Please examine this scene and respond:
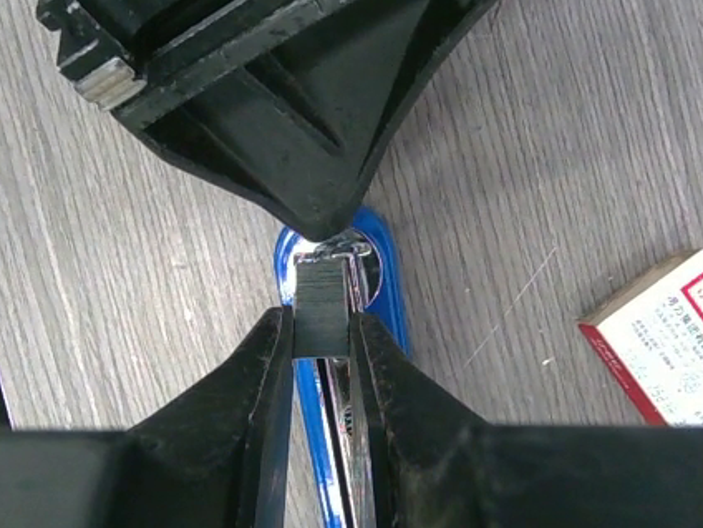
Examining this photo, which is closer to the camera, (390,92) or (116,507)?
(116,507)

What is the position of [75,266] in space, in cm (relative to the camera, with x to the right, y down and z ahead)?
(-8.9, 0.1, 20.7)

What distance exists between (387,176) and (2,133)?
4.90 inches

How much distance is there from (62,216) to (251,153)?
0.307ft

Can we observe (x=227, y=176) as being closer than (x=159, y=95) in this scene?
No

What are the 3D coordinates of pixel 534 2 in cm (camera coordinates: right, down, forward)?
(5.5, -7.8, 19.4)

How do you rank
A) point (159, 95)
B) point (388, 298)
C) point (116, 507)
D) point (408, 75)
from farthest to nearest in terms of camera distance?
point (388, 298), point (408, 75), point (159, 95), point (116, 507)

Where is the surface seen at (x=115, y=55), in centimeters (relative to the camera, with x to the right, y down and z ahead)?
(-3.4, -3.0, 9.0)

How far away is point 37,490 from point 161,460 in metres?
0.010

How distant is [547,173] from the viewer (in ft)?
0.652

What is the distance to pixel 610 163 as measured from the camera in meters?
0.198

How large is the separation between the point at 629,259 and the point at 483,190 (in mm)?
49

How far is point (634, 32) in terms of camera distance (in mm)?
194

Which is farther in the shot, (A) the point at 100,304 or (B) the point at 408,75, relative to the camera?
(A) the point at 100,304

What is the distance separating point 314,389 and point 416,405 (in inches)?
4.49

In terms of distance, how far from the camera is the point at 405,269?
0.203 m

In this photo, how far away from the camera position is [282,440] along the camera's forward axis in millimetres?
106

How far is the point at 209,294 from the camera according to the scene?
0.206 metres

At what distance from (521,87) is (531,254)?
51mm

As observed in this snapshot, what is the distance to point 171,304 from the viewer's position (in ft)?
0.678

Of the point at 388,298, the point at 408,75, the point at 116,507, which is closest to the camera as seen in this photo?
the point at 116,507

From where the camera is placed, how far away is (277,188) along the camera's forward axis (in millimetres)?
156

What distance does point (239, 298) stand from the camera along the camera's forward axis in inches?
8.10
